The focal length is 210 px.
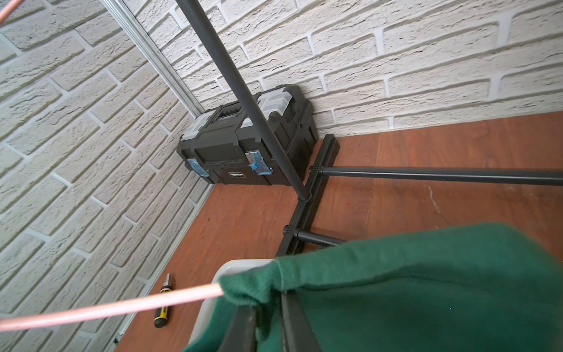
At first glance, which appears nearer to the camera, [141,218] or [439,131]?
[439,131]

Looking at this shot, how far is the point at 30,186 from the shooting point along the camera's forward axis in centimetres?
42.8

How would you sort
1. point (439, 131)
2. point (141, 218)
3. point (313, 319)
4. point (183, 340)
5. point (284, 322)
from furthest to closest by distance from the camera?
point (141, 218) > point (439, 131) > point (183, 340) > point (313, 319) > point (284, 322)

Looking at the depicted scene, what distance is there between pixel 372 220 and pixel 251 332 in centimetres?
38.0

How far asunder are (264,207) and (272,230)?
76 millimetres

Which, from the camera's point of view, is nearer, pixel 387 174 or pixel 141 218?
pixel 387 174

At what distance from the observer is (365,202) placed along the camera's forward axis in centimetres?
42.9

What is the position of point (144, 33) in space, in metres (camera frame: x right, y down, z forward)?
(-0.423, -0.410, 0.608)

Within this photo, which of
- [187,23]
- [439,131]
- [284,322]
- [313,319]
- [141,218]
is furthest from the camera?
[141,218]

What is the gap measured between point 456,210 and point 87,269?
82.3 cm

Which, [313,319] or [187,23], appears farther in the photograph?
[187,23]

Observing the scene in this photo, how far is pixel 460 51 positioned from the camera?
0.382 m

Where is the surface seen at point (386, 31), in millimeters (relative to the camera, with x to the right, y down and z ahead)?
(195, -254, 395)

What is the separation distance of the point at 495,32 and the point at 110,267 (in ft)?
3.158

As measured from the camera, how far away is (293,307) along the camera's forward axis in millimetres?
79

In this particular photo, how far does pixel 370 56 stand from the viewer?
0.435 metres

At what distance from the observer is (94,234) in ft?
1.711

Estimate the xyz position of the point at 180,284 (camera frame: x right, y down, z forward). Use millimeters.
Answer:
(-258, 259, 514)

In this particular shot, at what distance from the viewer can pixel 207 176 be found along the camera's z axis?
27.48 inches

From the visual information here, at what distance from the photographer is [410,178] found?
0.403 m

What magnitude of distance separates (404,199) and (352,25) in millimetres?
328

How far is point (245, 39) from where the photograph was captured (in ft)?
1.705

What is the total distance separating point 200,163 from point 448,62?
24.75 inches
